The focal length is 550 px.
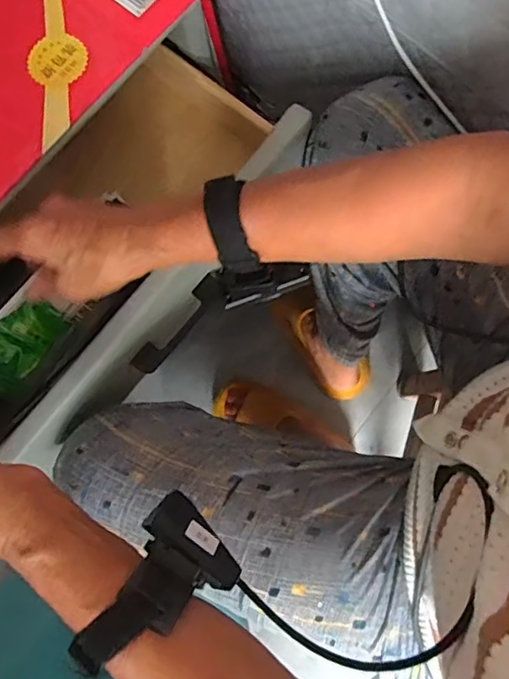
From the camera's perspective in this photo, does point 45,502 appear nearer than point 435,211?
No

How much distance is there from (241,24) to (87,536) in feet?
1.694

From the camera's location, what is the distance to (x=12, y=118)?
471mm

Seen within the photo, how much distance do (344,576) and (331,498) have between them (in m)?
0.060

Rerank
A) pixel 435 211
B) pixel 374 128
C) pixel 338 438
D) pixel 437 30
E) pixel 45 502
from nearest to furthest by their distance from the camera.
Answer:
pixel 435 211
pixel 45 502
pixel 437 30
pixel 374 128
pixel 338 438

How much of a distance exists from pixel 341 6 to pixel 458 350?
0.316m

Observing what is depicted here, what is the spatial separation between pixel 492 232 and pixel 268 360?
605 mm

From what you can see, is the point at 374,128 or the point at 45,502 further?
the point at 374,128

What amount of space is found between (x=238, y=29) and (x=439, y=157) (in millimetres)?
395

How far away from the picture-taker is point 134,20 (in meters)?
0.477

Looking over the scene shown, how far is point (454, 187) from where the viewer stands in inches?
11.40

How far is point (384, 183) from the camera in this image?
1.008ft

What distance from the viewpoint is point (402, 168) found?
11.88 inches

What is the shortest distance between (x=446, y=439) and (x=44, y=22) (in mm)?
482

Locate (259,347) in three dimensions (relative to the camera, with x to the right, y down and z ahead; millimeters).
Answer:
(10, 12, 879)

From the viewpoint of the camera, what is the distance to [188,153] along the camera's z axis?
59.5cm

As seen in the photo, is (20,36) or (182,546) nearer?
(182,546)

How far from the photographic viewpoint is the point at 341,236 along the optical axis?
333mm

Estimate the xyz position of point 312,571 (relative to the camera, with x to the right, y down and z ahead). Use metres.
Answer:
(0.046, 0.179, 0.433)

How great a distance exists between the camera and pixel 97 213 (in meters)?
0.381

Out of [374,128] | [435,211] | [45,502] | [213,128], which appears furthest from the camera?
[213,128]

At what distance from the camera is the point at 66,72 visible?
1.538 feet

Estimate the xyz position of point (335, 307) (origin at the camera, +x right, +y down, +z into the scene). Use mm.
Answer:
(98, -39, 655)
